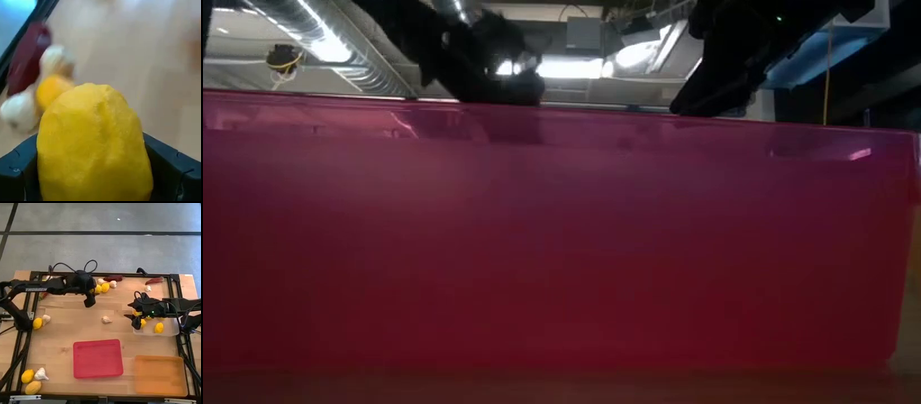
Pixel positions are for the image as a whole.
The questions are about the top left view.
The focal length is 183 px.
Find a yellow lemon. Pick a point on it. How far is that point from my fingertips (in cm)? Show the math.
Where the fingertips would meet: at (92, 135), depth ≈ 11.0 cm
Yellow lemon: at (91, 141), depth ≈ 6.6 cm
Forward = object depth − fingertip depth = 6.6 − 11.0 = -4.4 cm
Right of the fingertips ≈ -0.5 cm
Down from the fingertips ≈ -0.5 cm
Total distance = √(forward² + right² + down²) = √((-4.4)² + (-0.5)² + (-0.5)²) = 4.5 cm
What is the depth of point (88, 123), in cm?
6.8
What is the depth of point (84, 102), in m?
0.074
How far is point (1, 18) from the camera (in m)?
1.621
